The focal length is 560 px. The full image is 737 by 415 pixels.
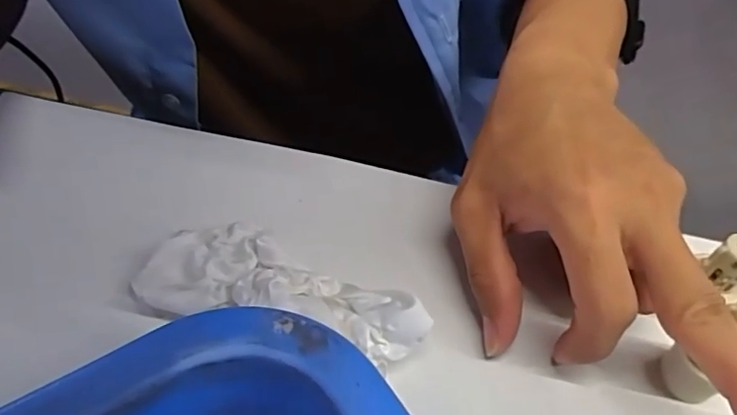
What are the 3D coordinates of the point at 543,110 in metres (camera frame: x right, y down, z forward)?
(0.070, -0.039, 0.224)

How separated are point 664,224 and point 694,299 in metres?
0.03

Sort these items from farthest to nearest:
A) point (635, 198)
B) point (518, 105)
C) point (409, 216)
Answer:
point (409, 216) > point (518, 105) > point (635, 198)

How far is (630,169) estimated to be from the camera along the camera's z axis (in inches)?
7.67

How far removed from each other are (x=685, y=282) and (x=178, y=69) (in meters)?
0.27

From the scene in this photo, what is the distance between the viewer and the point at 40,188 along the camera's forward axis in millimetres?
288

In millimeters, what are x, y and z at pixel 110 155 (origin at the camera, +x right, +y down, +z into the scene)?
(-139, -28, 301)

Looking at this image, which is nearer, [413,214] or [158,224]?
[413,214]

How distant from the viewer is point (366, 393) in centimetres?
16.3

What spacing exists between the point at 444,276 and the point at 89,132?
202mm

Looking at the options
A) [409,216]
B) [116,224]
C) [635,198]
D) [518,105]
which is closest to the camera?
[635,198]

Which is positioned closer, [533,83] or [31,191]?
[533,83]

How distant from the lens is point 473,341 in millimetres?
226

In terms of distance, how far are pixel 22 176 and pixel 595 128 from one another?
0.27 metres

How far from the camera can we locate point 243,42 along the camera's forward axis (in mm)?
315

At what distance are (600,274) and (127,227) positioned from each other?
23.8cm

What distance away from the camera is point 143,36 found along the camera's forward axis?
0.983 ft

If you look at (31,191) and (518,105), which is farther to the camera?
(31,191)

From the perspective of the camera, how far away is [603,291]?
18.3 centimetres

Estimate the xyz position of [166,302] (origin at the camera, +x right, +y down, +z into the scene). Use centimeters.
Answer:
(-7.7, 3.6, 21.3)

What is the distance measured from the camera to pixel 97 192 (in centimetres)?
29.9

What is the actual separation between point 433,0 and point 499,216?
0.354 ft

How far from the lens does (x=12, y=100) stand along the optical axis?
295 mm
